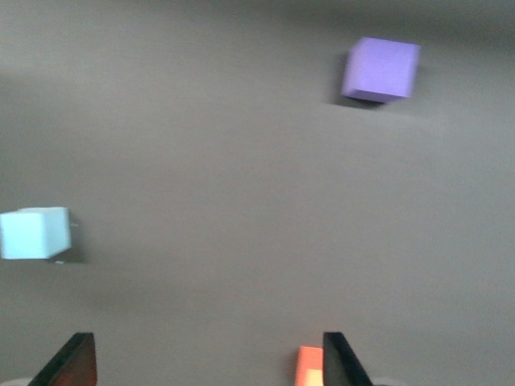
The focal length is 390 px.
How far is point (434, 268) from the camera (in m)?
0.535
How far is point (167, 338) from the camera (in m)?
0.570
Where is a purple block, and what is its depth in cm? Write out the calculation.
Position in the image: (381, 66)
Opposite edges: (376, 100), (385, 40)
Apparent size = sqrt((385 - 376)^2 + (100 - 40)^2) = 61 px
Real size ≈ 6.8 cm
Depth = focal length * real size / apparent size = 390 * 6.8 / 61 = 43.5 cm
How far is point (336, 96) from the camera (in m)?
0.509
